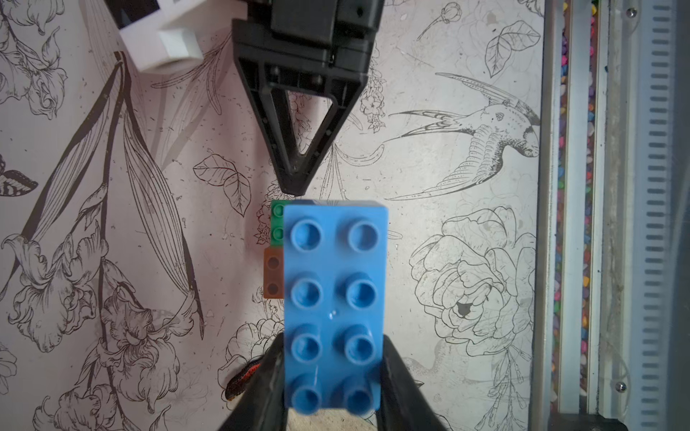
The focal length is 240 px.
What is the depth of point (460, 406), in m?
0.250
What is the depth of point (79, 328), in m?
0.237
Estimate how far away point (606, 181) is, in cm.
25.2
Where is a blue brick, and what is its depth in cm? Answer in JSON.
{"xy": [336, 234], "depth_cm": 7.6}
